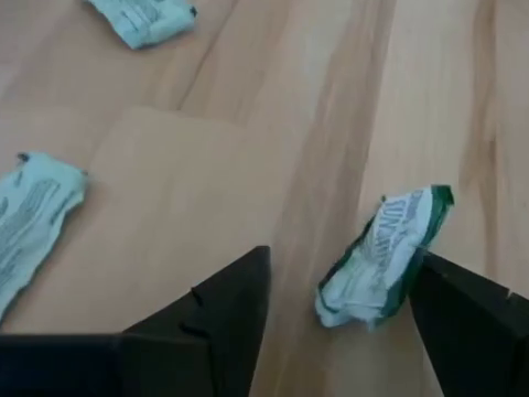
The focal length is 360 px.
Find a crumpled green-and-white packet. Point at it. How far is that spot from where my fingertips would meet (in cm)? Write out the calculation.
Where the fingertips would meet: pixel (335, 260), depth ~ 10.9 cm
Crumpled green-and-white packet: pixel (382, 259), depth ~ 9.2 cm
Forward = object depth - fingertip depth = 9.2 - 10.9 = -1.7 cm
Right of the fingertips ~ 1.1 cm
Down from the fingertips ~ -0.3 cm
Distance = sqrt(forward**2 + right**2 + down**2) = sqrt((-1.7)**2 + 1.1**2 + (-0.3)**2) = 2.0 cm
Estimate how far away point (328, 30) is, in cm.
14.9
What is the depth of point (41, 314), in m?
0.099
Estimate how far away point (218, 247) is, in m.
0.110
